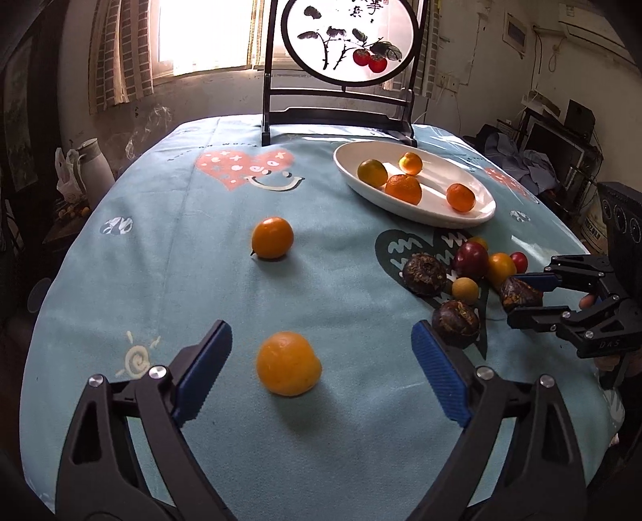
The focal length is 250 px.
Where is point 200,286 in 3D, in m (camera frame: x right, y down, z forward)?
(-0.098, 0.026, 0.183)

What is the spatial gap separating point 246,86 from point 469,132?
129.1 cm

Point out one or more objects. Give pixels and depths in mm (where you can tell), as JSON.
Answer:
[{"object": "white oval plate", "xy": [425, 209]}, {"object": "light blue cloth", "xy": [201, 261], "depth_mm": 201}, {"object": "black framed round screen", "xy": [341, 72], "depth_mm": 434}, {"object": "orange fruit", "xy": [288, 369], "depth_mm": 120}]

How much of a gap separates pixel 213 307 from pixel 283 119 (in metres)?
0.452

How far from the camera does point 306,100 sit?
98.1 cm

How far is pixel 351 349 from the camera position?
0.532 feet

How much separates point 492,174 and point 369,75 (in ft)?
1.212

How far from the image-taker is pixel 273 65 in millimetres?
826

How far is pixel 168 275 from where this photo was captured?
18.3cm

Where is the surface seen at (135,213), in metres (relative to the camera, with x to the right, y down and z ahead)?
(-0.219, -0.048, 0.227)

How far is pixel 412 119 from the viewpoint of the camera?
1084 mm

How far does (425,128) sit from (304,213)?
2.253ft

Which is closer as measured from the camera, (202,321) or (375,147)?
(202,321)

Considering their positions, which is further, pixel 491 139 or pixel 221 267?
pixel 491 139

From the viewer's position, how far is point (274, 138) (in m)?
0.466

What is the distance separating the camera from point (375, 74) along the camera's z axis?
1.424ft

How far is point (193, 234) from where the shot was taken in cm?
22.1

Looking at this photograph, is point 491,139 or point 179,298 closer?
point 179,298
